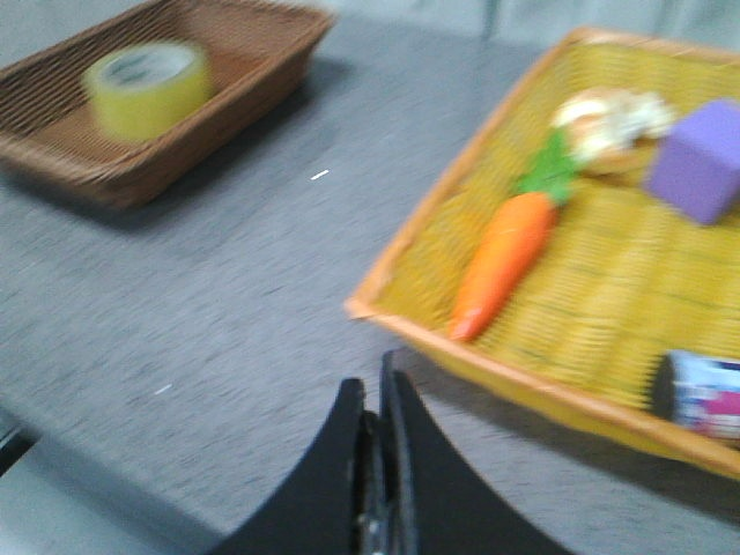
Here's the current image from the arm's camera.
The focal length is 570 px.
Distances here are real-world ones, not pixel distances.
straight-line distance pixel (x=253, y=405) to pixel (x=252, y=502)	0.06 m.
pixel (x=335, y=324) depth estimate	0.40 m.
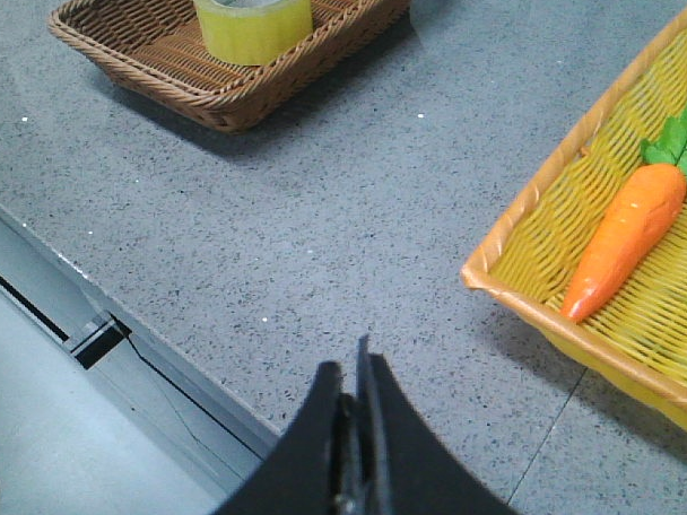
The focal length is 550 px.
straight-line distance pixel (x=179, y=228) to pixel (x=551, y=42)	0.41 m.
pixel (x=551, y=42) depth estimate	0.56 m.
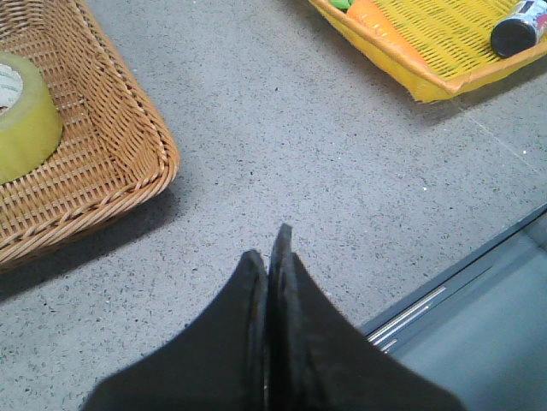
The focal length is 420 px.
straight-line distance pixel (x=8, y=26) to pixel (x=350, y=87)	0.37 m.
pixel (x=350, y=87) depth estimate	0.45 m.
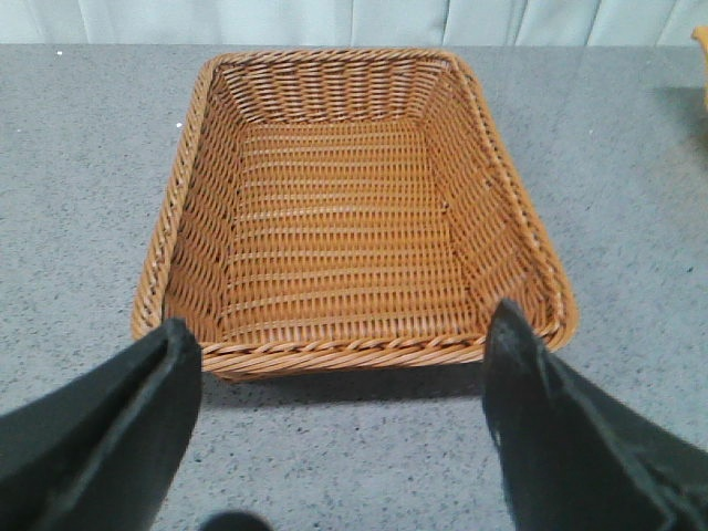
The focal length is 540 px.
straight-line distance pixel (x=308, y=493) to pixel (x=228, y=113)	0.34 m.
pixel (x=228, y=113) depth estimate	0.50 m.
